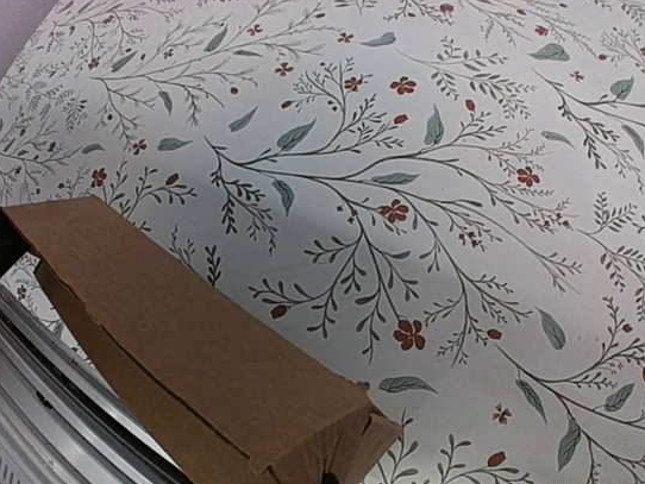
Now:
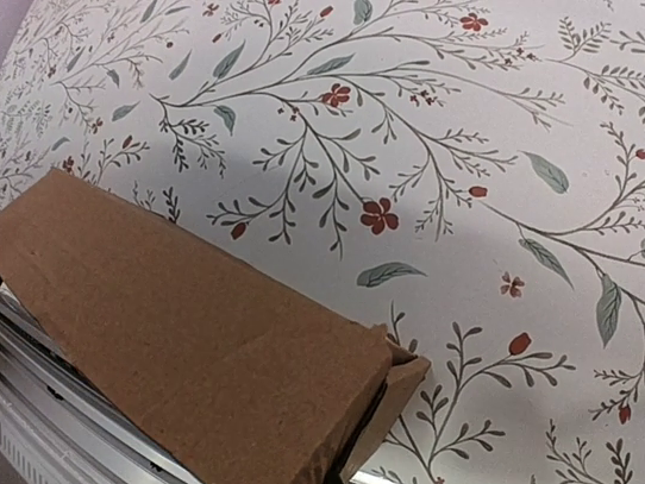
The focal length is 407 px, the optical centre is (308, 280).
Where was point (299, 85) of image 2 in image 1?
[362, 188]
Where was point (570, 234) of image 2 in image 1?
[555, 383]
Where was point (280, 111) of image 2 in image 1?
[339, 208]
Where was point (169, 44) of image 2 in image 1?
[233, 90]
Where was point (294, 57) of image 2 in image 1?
[362, 157]
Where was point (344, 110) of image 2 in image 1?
[399, 228]
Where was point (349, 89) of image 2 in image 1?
[407, 209]
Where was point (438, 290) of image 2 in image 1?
[444, 407]
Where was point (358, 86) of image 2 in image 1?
[416, 209]
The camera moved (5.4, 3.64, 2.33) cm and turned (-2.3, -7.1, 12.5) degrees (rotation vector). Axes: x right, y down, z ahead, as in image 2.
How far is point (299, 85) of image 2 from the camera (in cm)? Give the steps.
In image 1: (362, 188)
Lens distortion: too large to triangulate
Depth by eye ≈ 21.5 cm
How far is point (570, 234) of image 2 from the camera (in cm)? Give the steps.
In image 1: (555, 383)
Lens distortion: too large to triangulate
Depth by eye ≈ 15.2 cm
